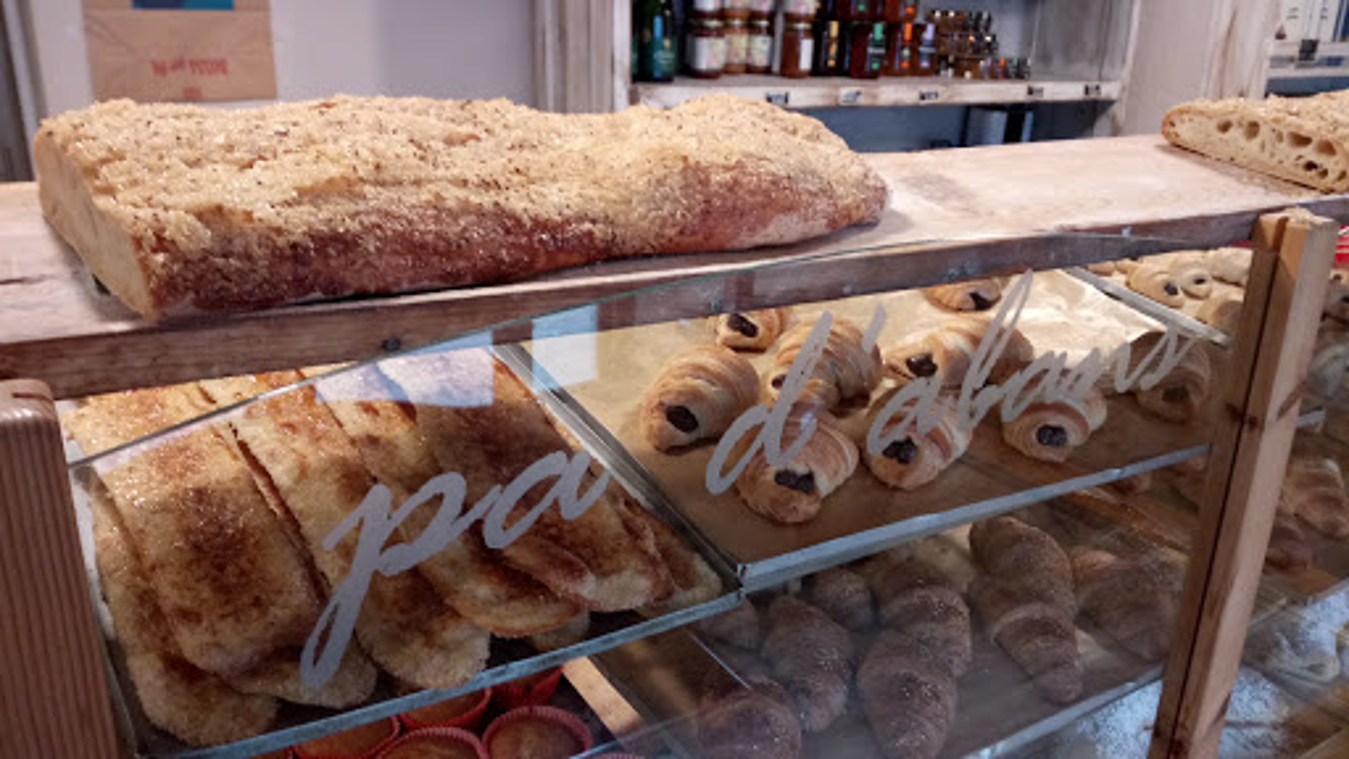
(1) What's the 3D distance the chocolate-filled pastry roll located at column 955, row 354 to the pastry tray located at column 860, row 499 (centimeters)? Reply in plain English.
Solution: Just about 13.9 centimeters.
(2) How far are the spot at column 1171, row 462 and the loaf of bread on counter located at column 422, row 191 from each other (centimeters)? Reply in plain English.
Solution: approx 64.9 centimeters
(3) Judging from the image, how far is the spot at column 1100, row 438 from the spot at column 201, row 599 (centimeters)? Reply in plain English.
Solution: That's roughly 68.2 centimeters.
